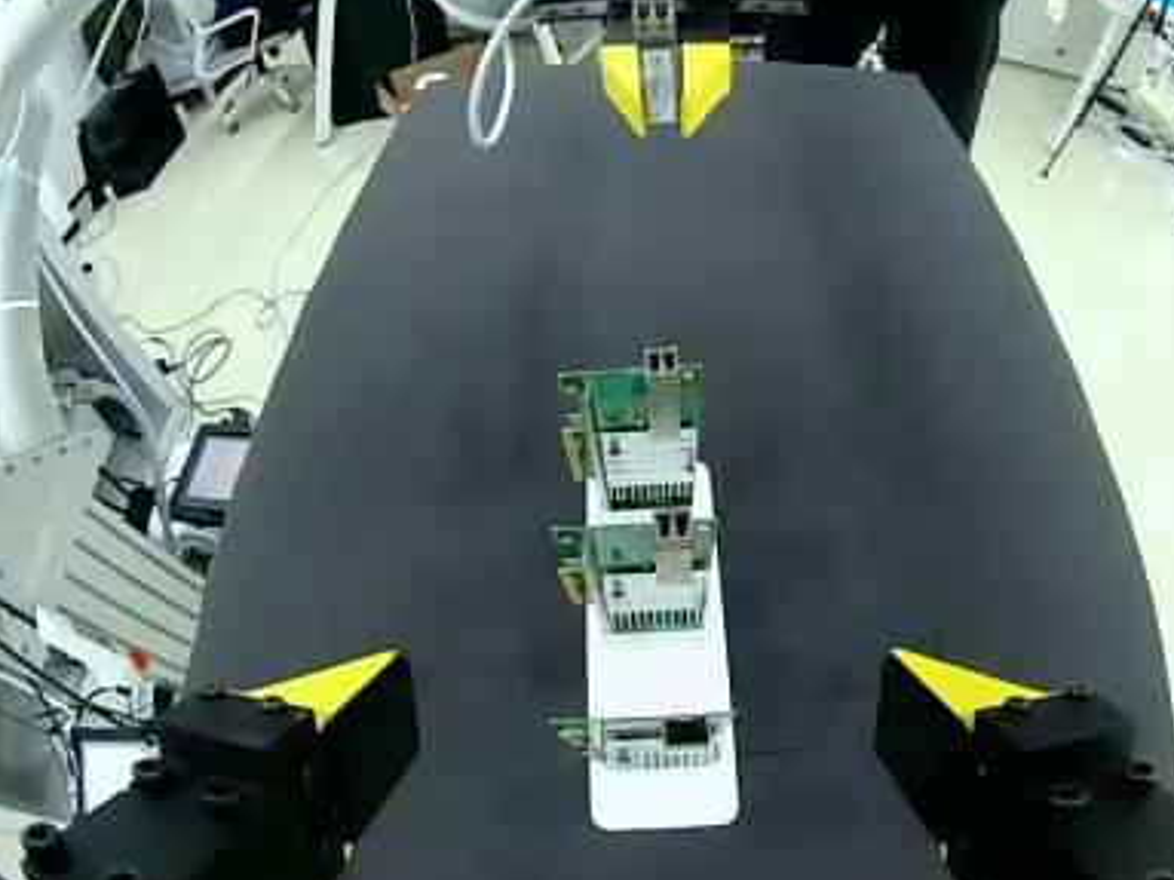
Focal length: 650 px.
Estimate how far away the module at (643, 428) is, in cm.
33.0
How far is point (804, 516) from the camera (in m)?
0.406
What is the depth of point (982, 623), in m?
0.360
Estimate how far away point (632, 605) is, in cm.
31.8
